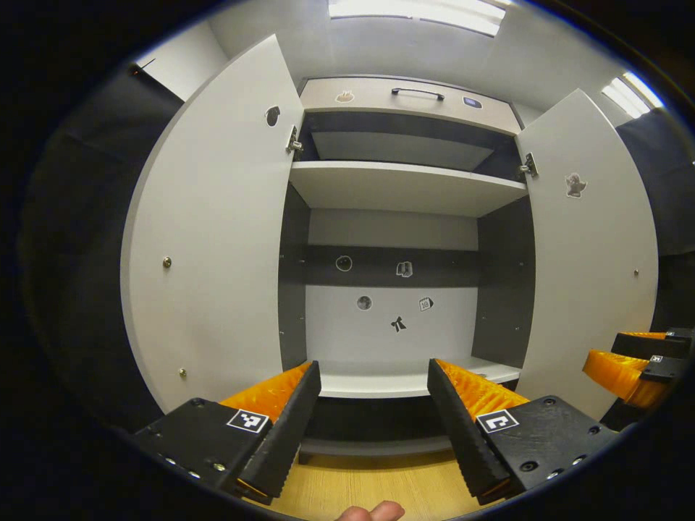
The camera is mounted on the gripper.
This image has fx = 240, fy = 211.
<question>Given the spot at pixel x=312, y=152 and the spot at pixel x=434, y=284, return the one closer to the camera.</question>
<answer>I'd say the spot at pixel x=312, y=152.</answer>
<question>From where this photo was taken, how far away is the spot at pixel x=501, y=359? Round it.</question>
<answer>16 inches or so.</answer>
<question>In this picture, how far from the camera is the spot at pixel x=300, y=205? Round it.</question>
<answer>20 inches, roughly.</answer>
<question>Which is the more faraway one, the spot at pixel x=329, y=341 or the spot at pixel x=252, y=189?</question>
<answer>The spot at pixel x=329, y=341, I'd say.</answer>
<question>Give me the depth of the spot at pixel x=399, y=268. Round it.</question>
<answer>It's 24 inches away.</answer>
<question>Distance between the spot at pixel x=312, y=152 and the spot at pixel x=434, y=284 please
Round it.</question>
<answer>They're about 20 inches apart.</answer>
